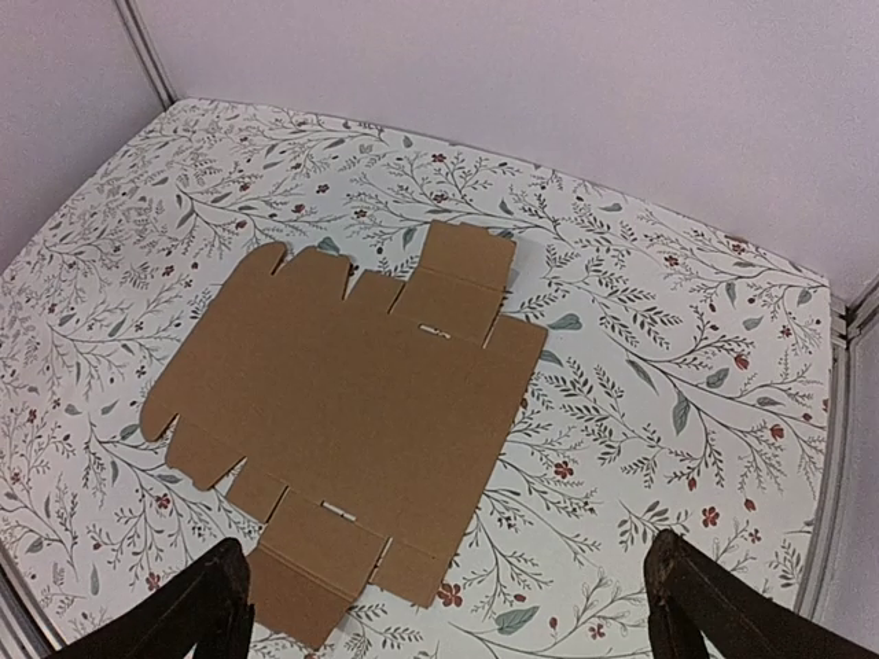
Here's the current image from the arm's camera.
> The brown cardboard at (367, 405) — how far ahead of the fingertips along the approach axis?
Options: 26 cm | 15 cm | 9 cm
26 cm
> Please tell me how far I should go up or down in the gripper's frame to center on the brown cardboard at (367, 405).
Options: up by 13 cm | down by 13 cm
down by 13 cm
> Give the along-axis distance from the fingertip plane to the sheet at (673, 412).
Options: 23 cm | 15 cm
23 cm
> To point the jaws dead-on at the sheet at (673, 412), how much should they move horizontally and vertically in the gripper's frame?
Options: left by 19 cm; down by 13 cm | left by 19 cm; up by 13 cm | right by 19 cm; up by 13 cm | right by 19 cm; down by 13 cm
right by 19 cm; down by 13 cm
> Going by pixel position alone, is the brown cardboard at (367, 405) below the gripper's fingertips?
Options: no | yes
no
